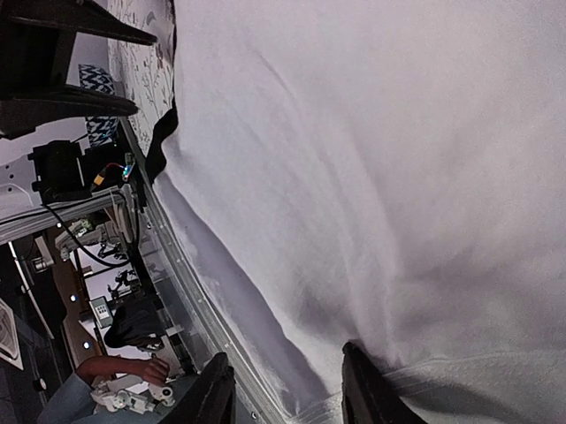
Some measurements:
### Estimate depth: the spot at x=455, y=366. Answer in inches.
2.4

### Can you tell me whether the spot at x=126, y=317 or the spot at x=426, y=250 is closer to the camera?
spot at x=426, y=250

### Depth of the spot at x=87, y=238 from the viewer? Answer in inches.
45.3

### I'd like the distance from the camera to the spot at x=88, y=340. Answer in inches.
135.3

### What's the range from the camera to the spot at x=107, y=276? Answer in inches.
137.1

### Work out how far the spot at x=107, y=276 is from the spot at x=126, y=317. Answer in inches.
56.1

### How far off is the spot at x=88, y=340 from the spot at x=87, y=238? Answer in inches.
136.7

